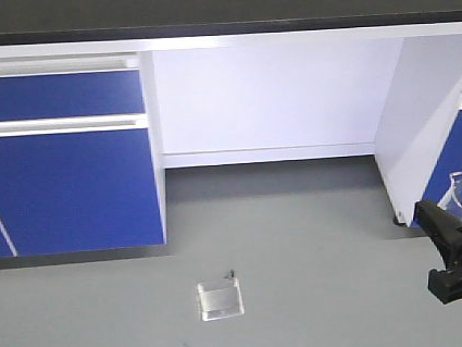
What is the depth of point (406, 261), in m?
1.558
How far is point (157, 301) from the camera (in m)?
1.462
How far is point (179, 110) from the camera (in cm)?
156.6
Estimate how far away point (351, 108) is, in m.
1.615
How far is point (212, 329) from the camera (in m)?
1.413
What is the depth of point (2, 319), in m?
1.450
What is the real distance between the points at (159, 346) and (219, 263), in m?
0.295
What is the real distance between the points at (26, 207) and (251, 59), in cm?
70.1
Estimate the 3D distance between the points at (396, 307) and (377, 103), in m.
0.604
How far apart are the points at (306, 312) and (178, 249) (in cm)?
41.8
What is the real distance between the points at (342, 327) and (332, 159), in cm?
60.9
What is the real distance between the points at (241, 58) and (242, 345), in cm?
76.2
